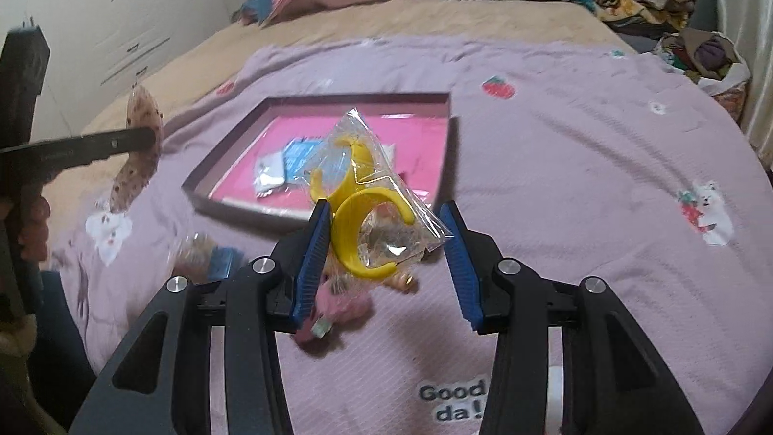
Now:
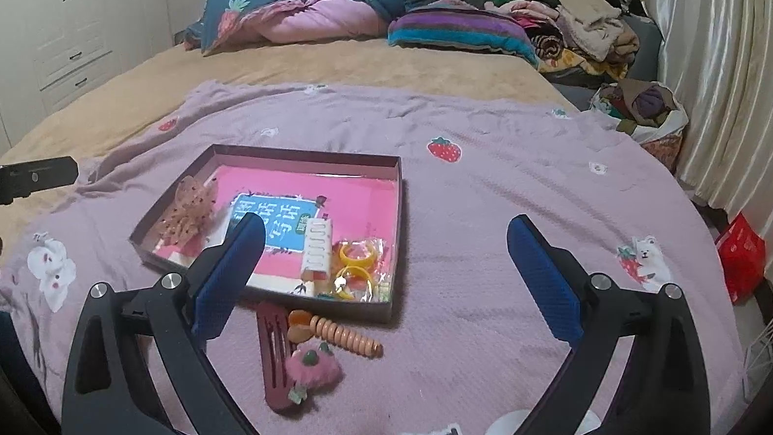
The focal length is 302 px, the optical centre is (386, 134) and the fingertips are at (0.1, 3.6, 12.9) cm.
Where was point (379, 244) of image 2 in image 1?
[427, 177]
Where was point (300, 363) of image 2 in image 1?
[328, 293]
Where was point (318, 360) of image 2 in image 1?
[347, 290]
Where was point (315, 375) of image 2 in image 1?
[341, 305]
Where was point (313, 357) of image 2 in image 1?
[341, 287]
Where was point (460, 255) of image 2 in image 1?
[509, 187]
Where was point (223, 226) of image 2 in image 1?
[276, 169]
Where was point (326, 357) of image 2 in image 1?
[356, 288]
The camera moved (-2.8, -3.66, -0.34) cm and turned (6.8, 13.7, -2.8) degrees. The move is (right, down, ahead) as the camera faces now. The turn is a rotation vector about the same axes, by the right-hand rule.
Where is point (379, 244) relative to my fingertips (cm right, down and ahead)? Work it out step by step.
In image 1: (427, 177)
Lens distortion: too large to triangulate
Estimated depth ≈ 30.5 cm
Right of the camera ≈ -0.7 cm
Down from the camera ≈ 11.7 cm
Offset = (right, down, depth) - fingertips = (-0.7, 11.7, 30.5) - (0.1, 3.6, 12.9) = (-0.8, 8.1, 17.6) cm
Between the fingers? no
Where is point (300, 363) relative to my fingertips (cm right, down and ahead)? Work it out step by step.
In image 1: (328, 293)
Lens distortion: too large to triangulate
Estimated depth ≈ 16.9 cm
Right of the camera ≈ -6.4 cm
Down from the camera ≈ 17.0 cm
Offset = (right, down, depth) - fingertips = (-6.4, 17.0, 16.9) - (0.1, 3.6, 12.9) = (-6.5, 13.4, 4.0) cm
Between the fingers? no
